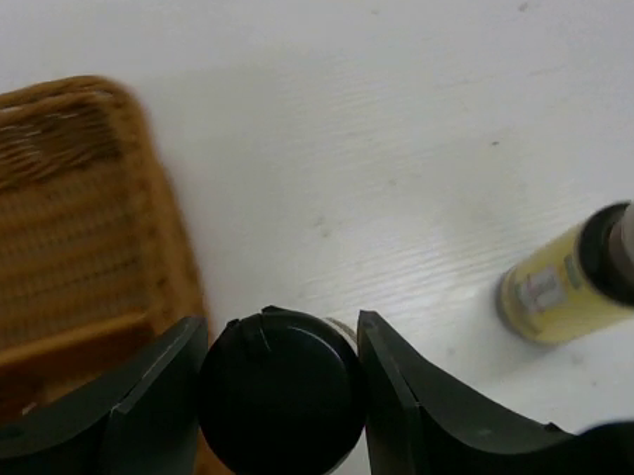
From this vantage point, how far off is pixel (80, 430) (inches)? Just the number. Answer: 2.8
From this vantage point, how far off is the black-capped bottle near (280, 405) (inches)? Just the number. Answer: 4.5
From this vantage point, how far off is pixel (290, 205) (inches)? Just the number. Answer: 12.3
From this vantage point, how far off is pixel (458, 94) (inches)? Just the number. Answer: 12.8
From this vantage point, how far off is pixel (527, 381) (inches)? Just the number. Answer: 10.9
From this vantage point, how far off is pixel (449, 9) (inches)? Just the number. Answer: 13.5
